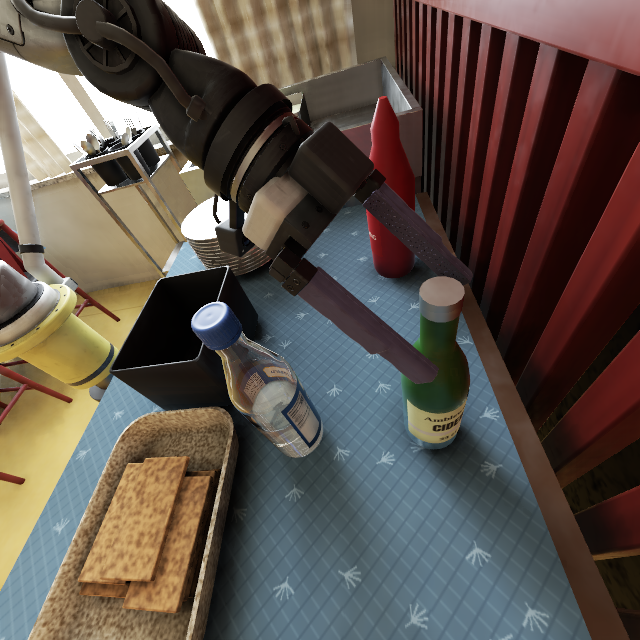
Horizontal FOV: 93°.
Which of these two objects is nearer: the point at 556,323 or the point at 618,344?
the point at 556,323

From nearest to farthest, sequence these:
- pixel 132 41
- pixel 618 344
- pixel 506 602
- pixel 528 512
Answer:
pixel 132 41
pixel 506 602
pixel 528 512
pixel 618 344

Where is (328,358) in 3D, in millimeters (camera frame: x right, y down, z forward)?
(13, 59, 460)

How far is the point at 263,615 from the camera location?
28.8 cm

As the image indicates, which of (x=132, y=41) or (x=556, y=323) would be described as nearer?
(x=132, y=41)

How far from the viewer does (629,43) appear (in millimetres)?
188

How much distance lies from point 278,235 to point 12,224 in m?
2.612

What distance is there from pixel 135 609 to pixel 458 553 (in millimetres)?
331

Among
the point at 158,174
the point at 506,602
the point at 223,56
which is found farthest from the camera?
the point at 158,174

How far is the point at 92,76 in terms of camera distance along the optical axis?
0.513 ft

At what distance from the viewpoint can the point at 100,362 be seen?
628 mm

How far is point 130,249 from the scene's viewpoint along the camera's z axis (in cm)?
201.3

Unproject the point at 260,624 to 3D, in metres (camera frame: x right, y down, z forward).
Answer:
(-0.056, 0.287, 0.284)

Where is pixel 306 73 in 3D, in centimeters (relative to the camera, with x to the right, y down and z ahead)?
(-5.5, -101.3, 124.0)

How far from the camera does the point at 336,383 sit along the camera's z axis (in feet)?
1.409

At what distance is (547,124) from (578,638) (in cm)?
47.5

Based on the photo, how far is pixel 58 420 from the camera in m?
1.547

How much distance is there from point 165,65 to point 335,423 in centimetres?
36.9

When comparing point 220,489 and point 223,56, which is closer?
point 220,489

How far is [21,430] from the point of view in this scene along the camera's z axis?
1.563 meters

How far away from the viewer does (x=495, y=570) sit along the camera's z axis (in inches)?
10.63

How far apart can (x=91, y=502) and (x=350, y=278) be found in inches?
19.13

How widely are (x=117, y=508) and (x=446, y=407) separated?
0.384 meters
